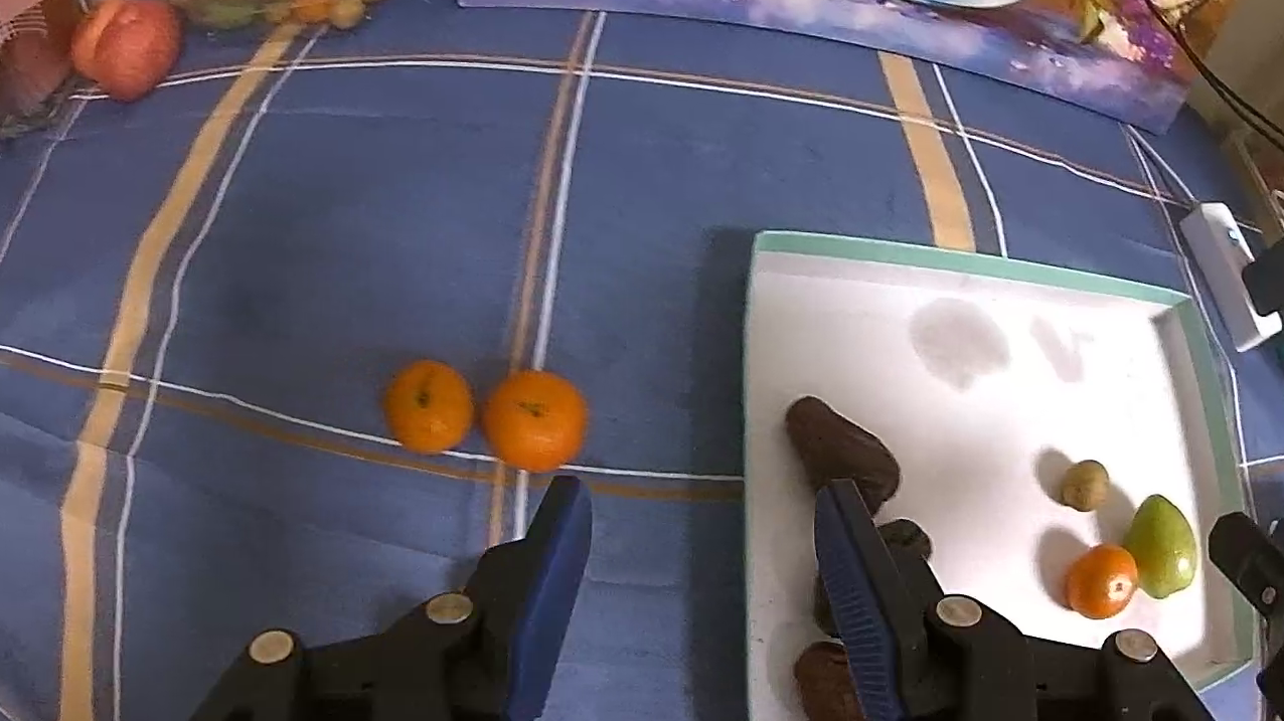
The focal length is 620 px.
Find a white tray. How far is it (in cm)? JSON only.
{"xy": [990, 372], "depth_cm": 28.0}
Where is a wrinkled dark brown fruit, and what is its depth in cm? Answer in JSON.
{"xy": [828, 699], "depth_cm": 18.3}
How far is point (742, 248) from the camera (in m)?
0.29
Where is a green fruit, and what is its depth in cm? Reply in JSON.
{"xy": [1158, 540], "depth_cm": 22.0}
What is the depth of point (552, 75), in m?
0.33
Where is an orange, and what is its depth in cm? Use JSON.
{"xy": [532, 421], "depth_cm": 21.3}
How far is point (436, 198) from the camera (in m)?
0.28
